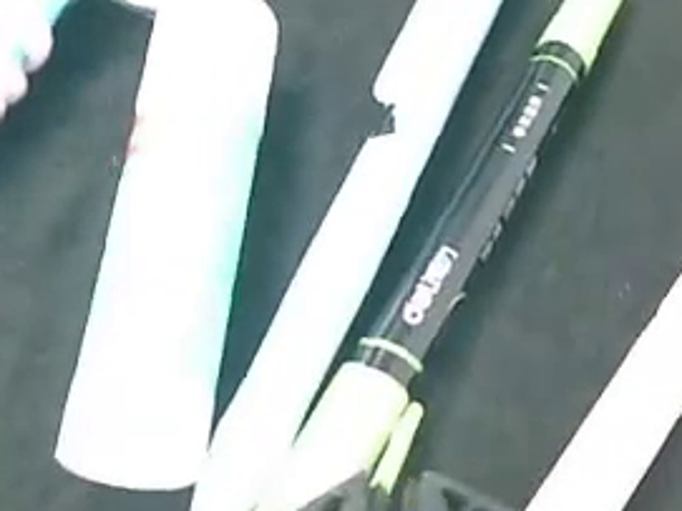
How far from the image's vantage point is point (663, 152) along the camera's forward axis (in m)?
0.204

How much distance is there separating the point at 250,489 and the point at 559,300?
6.1 centimetres

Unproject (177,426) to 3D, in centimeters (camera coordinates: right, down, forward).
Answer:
(-2.3, 2.5, 16.7)

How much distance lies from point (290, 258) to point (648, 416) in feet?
0.206

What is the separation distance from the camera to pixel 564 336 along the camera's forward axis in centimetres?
18.6

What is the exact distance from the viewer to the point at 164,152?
17.5 centimetres

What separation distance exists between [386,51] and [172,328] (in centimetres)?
6.9

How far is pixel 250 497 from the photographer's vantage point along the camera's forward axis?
0.165 meters

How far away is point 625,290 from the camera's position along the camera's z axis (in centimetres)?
19.1

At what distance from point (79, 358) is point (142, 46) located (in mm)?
58

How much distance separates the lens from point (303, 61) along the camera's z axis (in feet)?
0.670

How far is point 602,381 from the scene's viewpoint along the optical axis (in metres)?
0.184

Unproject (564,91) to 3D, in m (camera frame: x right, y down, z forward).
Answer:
(0.039, -0.029, 0.200)

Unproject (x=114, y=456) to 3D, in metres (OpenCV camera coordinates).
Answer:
(-0.032, 0.028, 0.164)

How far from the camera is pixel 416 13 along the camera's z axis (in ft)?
0.665

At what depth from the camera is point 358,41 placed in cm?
20.7

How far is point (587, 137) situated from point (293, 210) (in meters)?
0.055

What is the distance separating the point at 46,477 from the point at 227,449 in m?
0.027
